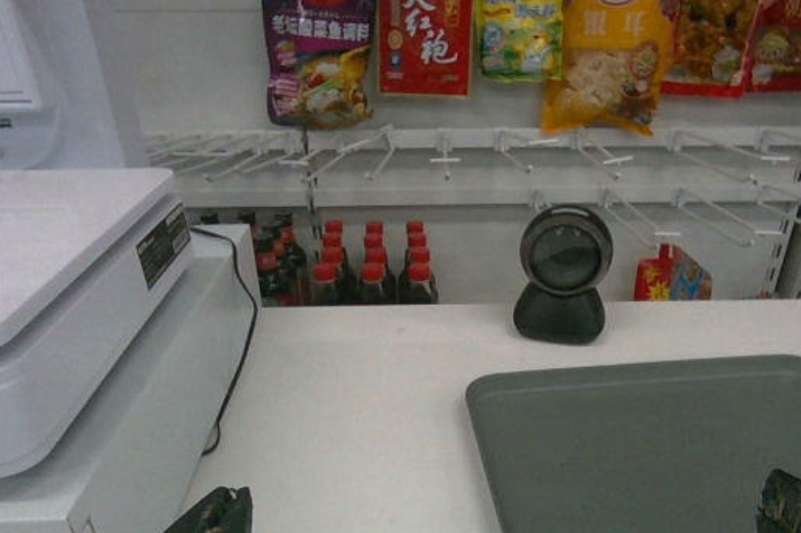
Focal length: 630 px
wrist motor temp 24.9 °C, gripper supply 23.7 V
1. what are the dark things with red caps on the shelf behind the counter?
They're bottles of dark liquid.
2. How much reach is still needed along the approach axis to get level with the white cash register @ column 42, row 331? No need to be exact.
Approximately 0.19 m
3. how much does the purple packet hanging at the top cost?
Can't tell, no price for it is visible in the photo.
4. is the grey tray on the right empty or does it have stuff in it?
The part of the tray in view is empty.
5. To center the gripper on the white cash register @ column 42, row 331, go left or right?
Left
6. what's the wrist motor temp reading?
24.9 °C
